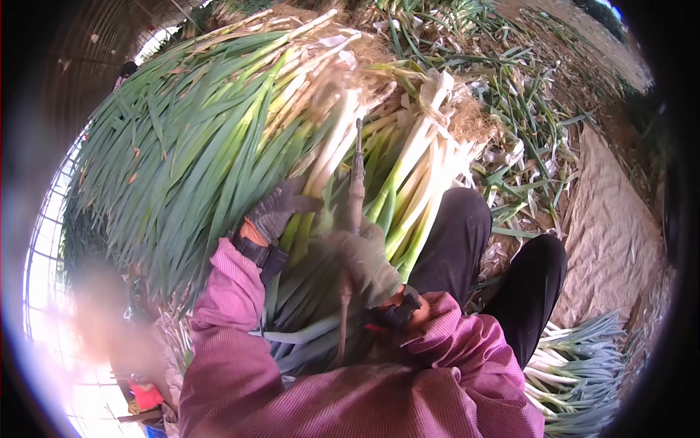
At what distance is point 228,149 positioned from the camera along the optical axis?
0.411 m

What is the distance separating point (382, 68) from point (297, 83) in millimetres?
213

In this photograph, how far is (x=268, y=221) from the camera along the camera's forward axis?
33.4 cm

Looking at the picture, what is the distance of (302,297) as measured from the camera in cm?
40.1

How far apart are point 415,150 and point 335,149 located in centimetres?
15.6

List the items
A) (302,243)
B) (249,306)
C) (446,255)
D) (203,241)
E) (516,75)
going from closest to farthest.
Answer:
(249,306), (446,255), (302,243), (203,241), (516,75)

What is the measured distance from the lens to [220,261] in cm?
29.5

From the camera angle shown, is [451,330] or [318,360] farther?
[318,360]

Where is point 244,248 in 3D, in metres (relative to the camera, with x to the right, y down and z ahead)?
(-0.150, 0.054, 0.324)

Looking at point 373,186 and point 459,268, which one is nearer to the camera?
point 459,268

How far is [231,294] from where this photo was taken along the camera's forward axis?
0.307 meters

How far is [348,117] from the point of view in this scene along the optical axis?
1.235ft

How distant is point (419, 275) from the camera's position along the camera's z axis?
36.8cm

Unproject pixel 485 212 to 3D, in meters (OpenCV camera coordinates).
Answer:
(0.286, -0.002, 0.375)

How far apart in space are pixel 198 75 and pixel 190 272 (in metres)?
0.481

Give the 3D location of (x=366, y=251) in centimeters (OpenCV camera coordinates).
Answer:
(3.1, 4.5, 26.2)

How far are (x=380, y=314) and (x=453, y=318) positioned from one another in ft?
0.322

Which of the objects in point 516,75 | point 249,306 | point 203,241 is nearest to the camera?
point 249,306

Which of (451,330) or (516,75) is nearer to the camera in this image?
(451,330)

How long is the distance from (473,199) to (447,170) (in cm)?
8.4

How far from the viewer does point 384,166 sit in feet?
1.679

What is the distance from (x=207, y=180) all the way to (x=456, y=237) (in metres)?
0.503

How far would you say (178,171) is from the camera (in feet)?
1.216
